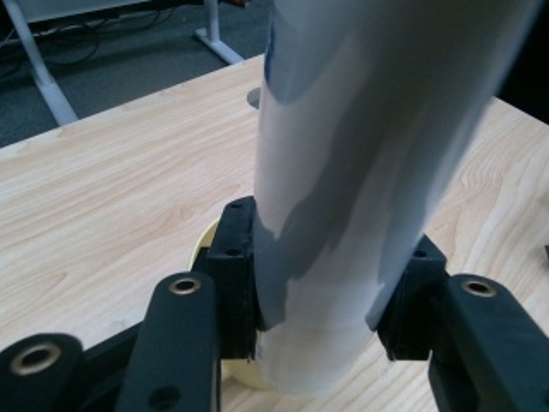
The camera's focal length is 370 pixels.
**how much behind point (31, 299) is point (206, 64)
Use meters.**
The gap is 1.389 m.

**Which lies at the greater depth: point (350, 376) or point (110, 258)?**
Point (110, 258), by depth.

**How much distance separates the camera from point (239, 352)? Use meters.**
Its depth is about 0.083 m.

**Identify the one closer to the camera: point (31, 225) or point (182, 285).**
Looks like point (182, 285).

